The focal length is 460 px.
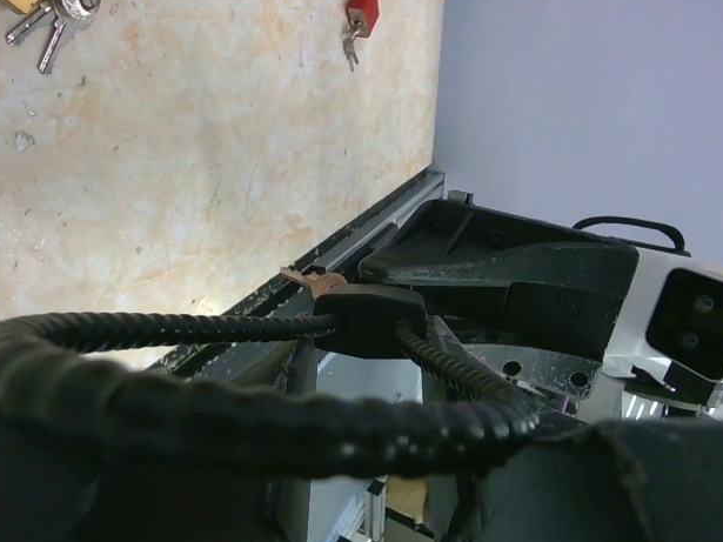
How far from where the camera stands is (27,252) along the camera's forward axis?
0.763 feet

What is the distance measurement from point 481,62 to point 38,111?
61.9 cm

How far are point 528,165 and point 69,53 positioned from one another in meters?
0.642

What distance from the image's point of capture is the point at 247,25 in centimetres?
32.4

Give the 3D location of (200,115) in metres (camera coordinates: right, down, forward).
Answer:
(-0.108, -0.104, 0.308)

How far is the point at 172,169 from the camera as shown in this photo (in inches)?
11.77

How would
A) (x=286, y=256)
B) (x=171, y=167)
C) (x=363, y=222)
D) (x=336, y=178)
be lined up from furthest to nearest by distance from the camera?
(x=363, y=222) > (x=336, y=178) > (x=286, y=256) > (x=171, y=167)

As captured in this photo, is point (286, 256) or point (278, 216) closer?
point (278, 216)

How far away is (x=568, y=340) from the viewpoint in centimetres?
21.2

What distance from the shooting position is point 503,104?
695 mm

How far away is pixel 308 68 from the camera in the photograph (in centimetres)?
39.9

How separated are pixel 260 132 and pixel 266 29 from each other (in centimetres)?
7.5

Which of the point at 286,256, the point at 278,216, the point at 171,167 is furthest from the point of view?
the point at 286,256

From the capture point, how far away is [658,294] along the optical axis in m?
0.205

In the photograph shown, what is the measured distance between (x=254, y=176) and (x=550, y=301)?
253 mm

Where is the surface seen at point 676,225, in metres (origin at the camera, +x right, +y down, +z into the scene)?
(0.461, -0.067, 0.656)

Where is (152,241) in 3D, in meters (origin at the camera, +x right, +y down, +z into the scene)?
(-0.136, -0.019, 0.299)

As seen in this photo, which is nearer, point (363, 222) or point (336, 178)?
point (336, 178)

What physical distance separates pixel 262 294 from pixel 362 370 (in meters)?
0.305

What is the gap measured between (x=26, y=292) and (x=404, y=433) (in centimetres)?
25.6

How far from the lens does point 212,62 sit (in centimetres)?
30.6

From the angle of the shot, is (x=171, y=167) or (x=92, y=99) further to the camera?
(x=171, y=167)

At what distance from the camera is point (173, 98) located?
0.286m
